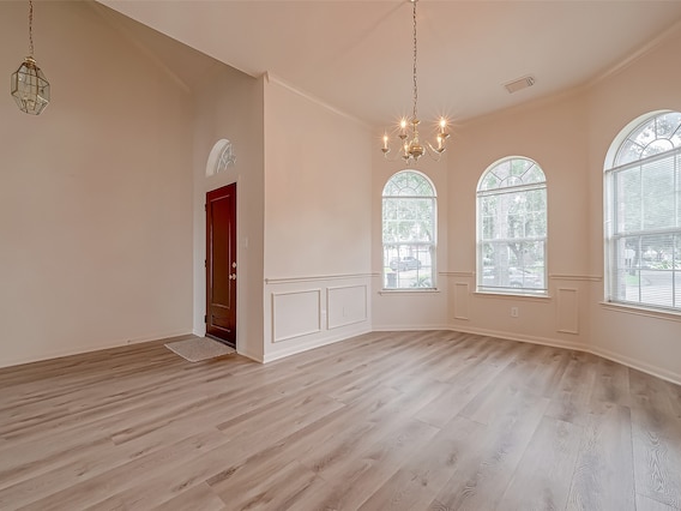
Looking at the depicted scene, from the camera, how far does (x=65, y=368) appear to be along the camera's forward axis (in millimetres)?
3493

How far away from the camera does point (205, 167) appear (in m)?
4.79

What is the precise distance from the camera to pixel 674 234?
3.12 metres

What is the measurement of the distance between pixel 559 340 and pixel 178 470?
4.47 m

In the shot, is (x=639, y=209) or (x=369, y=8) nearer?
(x=369, y=8)

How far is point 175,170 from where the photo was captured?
4.93 m

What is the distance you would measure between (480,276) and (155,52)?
5.73 metres

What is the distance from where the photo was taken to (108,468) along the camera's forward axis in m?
1.86

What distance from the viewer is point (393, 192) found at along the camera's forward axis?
524 centimetres

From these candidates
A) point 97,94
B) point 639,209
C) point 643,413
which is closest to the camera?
point 643,413

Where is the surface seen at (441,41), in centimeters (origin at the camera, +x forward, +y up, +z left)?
(314, 207, -98)

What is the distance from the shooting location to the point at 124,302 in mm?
4426

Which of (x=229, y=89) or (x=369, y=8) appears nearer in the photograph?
(x=369, y=8)

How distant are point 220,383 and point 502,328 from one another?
3826 millimetres

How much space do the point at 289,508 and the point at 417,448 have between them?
34.3 inches

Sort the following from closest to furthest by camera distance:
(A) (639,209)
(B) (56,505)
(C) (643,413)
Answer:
(B) (56,505), (C) (643,413), (A) (639,209)

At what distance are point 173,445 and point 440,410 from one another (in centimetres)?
189

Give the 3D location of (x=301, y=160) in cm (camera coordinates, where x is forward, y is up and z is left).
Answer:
(414, 121, 49)

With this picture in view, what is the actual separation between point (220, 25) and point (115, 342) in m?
3.97

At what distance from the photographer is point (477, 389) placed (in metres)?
2.90

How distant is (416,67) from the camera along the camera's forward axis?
11.8 feet

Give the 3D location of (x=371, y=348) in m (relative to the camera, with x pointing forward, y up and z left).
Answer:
(4.16, -1.19, -0.39)

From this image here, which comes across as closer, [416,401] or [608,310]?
[416,401]
